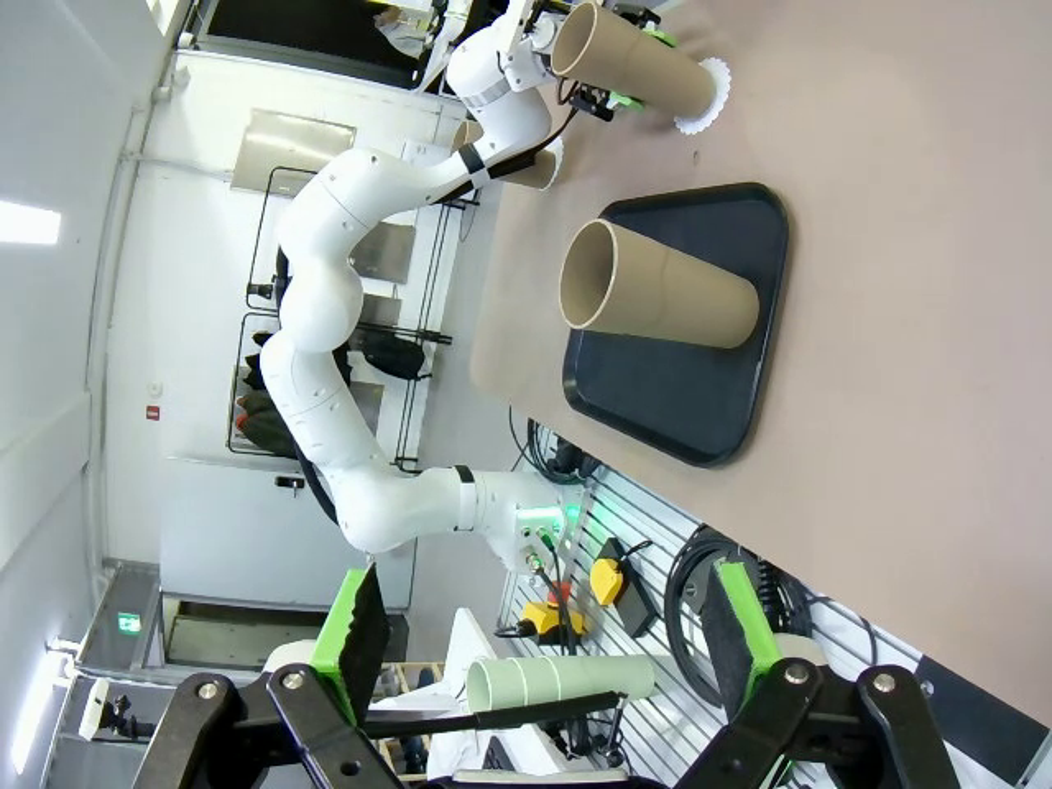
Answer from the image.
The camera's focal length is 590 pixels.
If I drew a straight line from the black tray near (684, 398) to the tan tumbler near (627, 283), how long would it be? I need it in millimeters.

193 mm

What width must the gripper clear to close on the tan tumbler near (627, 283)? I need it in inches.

2.9 in

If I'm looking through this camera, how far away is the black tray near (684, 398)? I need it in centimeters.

57.0 cm

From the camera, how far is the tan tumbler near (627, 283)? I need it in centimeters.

41.4 cm

